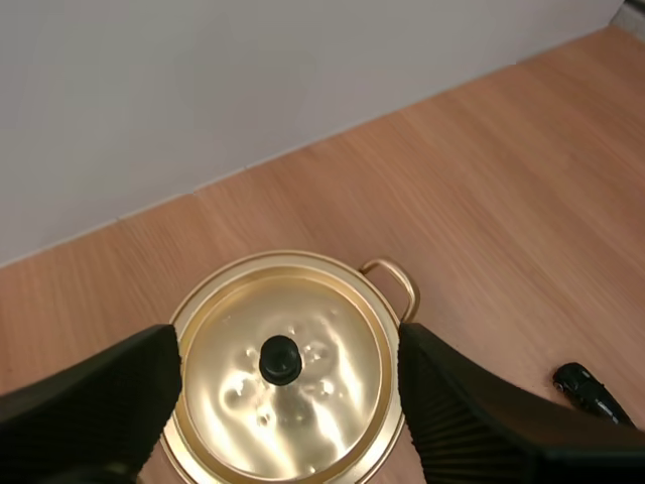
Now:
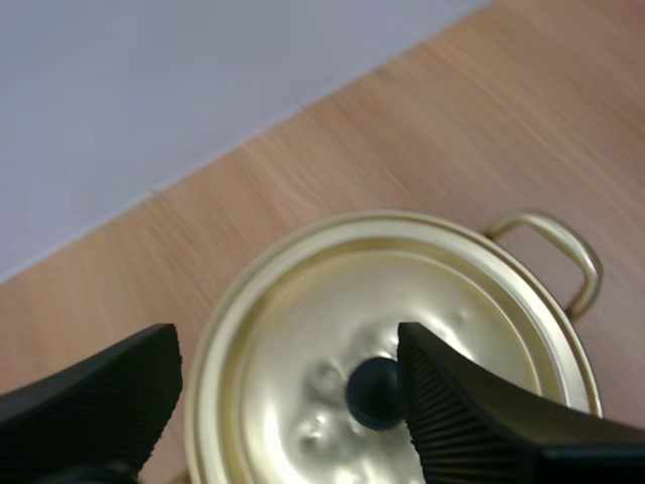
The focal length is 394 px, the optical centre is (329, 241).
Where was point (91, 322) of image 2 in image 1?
[52, 317]
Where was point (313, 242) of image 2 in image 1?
[241, 268]
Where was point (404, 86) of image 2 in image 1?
[323, 163]
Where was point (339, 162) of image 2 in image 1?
[268, 213]
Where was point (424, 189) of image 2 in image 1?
[327, 240]
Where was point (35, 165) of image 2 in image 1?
[35, 191]
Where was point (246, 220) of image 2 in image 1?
[192, 248]
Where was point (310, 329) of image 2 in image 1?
[232, 325]
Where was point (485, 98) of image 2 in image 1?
[378, 180]
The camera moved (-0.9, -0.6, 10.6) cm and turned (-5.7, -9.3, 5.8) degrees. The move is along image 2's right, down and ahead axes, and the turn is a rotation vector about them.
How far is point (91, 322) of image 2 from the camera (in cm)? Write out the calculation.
Same point in image 1: (52, 317)
Lens distortion: small
Without the rotation = (52, 317) rotated by (5.7, 9.3, -5.8) degrees = (148, 294)
Disparity in x = 148 - 91 = 57 px
Pixels from centre = 148 - 329 = -181 px
Depth = (focal length × move right - pixels from centre × move ahead) / disparity = (394 × (-0.9) - (-181) × 10.6) / 57 = (-354.6 - (-1918.6)) / 57 = 1564 / 57 = 27.4 cm
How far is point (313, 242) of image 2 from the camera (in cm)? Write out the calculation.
Same point in image 1: (241, 268)
Lens distortion: small
Without the rotation = (241, 268) rotated by (5.7, 9.3, -5.8) degrees = (308, 234)
Disparity in y = 234 - 242 = -8 px, too small to triangulate
Depth ≈ 20.1 cm
